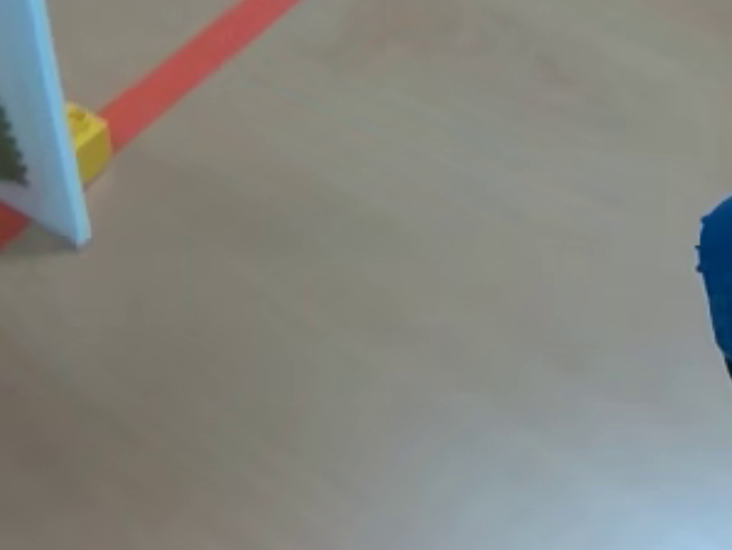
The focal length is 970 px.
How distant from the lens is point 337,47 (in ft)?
1.31

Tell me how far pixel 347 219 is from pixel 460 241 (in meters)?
0.04

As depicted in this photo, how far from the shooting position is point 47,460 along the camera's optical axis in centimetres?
29.2

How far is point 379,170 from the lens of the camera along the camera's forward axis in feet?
1.19

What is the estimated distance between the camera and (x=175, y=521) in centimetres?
28.3

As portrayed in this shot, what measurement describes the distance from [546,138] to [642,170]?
0.04 meters

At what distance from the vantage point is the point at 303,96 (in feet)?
1.25

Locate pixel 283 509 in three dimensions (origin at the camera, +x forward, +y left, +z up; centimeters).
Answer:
(28.7, 2.4, -6.8)

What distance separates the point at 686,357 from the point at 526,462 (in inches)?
2.75

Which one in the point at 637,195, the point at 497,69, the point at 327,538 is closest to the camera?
the point at 327,538

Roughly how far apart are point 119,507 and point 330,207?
12.7cm

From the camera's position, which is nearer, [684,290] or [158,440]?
[158,440]

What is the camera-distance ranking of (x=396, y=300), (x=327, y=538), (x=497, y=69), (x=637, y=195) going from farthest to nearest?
(x=497, y=69) → (x=637, y=195) → (x=396, y=300) → (x=327, y=538)

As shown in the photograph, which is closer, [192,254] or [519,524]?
[519,524]

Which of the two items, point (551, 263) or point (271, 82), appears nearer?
point (551, 263)

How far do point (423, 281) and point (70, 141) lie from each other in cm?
12.5

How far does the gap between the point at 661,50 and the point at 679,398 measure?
0.17 metres

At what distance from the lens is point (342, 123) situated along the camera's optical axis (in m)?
0.37

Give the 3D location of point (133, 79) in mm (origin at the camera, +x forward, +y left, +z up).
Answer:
(382, 92, 78)

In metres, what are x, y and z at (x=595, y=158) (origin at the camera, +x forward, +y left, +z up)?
(0.371, -0.090, 0.046)

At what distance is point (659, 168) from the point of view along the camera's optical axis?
37.0cm

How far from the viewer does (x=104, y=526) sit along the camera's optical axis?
0.923ft

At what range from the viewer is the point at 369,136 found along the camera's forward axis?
14.63 inches
